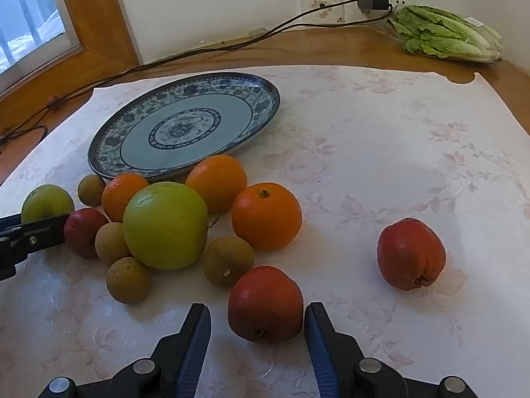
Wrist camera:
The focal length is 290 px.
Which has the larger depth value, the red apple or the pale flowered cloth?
The pale flowered cloth.
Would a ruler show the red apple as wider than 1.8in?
Nope.
